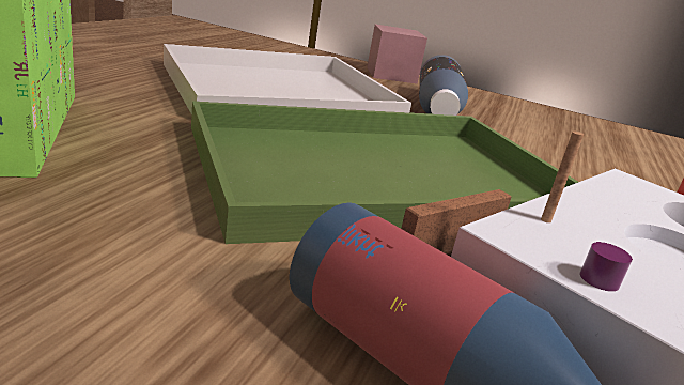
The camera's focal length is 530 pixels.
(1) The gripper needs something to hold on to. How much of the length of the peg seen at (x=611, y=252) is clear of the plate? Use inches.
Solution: 0.5
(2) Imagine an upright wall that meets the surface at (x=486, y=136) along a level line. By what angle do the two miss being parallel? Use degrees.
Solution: 1
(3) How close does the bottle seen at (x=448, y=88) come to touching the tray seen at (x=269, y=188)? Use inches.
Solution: 0.4
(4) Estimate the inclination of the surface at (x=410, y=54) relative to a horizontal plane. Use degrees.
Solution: 90
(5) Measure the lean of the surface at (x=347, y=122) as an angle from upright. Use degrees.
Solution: 0
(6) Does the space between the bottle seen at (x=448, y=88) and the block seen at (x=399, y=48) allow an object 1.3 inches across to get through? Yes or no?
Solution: yes
